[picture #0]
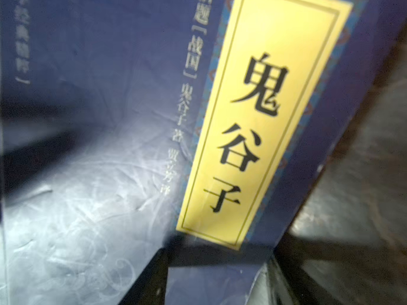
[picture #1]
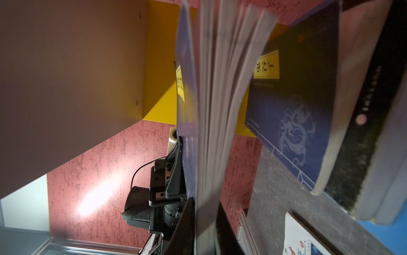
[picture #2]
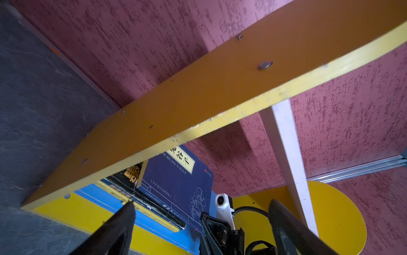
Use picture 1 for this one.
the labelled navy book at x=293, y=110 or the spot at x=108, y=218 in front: labelled navy book at x=293, y=110
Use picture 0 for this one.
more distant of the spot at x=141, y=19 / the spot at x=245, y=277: spot at x=245, y=277
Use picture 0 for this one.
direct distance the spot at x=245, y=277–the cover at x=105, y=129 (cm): 8.9
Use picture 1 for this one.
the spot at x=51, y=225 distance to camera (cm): 70.4
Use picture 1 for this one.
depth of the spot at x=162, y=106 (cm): 27.8
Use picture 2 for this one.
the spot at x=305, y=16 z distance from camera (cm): 14.9
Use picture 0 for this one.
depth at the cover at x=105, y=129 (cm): 7.9
